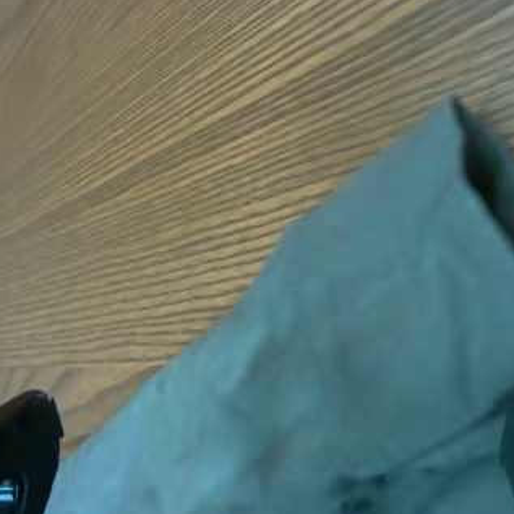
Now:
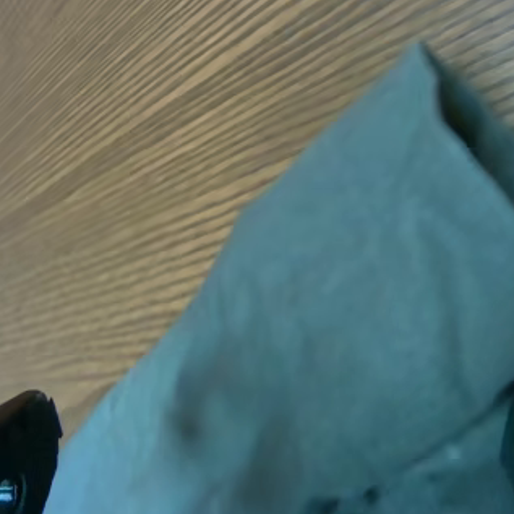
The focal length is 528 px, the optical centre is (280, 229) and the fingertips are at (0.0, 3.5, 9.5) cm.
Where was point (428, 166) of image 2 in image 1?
[449, 214]
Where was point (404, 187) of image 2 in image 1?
[428, 229]
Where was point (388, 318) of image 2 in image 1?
[409, 333]
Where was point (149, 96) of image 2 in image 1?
[203, 109]
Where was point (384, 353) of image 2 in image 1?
[403, 362]
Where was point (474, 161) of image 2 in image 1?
[488, 213]
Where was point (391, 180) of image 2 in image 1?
[418, 223]
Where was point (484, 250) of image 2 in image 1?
[490, 287]
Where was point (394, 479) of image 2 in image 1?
[402, 468]
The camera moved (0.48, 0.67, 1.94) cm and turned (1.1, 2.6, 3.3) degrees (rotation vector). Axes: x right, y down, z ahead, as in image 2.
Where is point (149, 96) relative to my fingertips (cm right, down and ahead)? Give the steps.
Same point in image 1: (203, 109)
Lens distortion: small
Corrected for the turn = (203, 109) rotated by (-1.1, -2.6, -3.3) degrees = (172, 124)
Shift in y = 124 - 96 = 28 px
Pixels from centre = 124 - 229 = -105 px
Depth = (focal length * move down - pixels from centre * move ahead) / shift = (528 * 0.67 - (-105) * 1.94) / 28 = (353.76 - (-203.7)) / 28 = 557.46 / 28 = 19.9 cm
Right of the camera = (x - centre x) * depth / focal length = (149 - 280) * 19.9 / 528 = -4.9 cm
Down from the camera = (y - centre y) * depth / focal length = (96 - 229) * 19.9 / 528 = -5.0 cm
Offset = (right, down, depth) - fingertips = (-4.9, -5.0, 19.9) - (0.0, 3.5, 9.5) = (-4.9, -8.5, 10.4) cm
Between the fingers? no
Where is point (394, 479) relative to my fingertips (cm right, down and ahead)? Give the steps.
Same point in image 1: (402, 468)
Lens distortion: small
Corrected for the turn = (402, 468) rotated by (-1.1, -2.6, -3.3) degrees = (392, 471)
Shift in y = 471 - 479 = -8 px, too small to triangulate
Depth by eye: about 11.7 cm
Right of the camera = (x - centre x) * depth / focal length = (394 - 280) * 11.7 / 528 = 2.5 cm
Down from the camera = (y - centre y) * depth / focal length = (479 - 229) * 11.7 / 528 = 5.5 cm
Offset = (right, down, depth) - fingertips = (2.5, 5.5, 11.7) - (0.0, 3.5, 9.5) = (2.5, 2.0, 2.2) cm
Between the fingers? no
